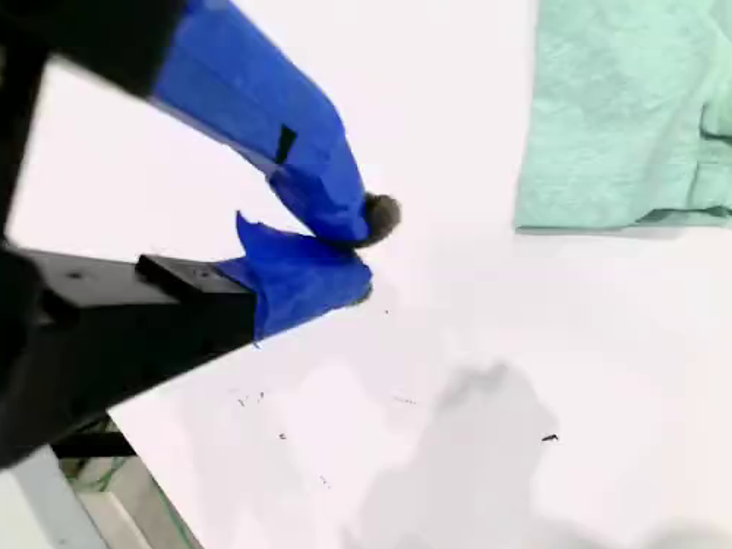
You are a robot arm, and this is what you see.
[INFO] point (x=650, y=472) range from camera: 15.1 centimetres
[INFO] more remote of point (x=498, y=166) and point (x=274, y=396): point (x=274, y=396)
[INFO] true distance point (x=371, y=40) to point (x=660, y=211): 12.7 centimetres
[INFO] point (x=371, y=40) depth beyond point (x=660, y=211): 6.7 centimetres
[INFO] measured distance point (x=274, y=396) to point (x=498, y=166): 12.5 centimetres
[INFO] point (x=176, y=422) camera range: 26.5 centimetres
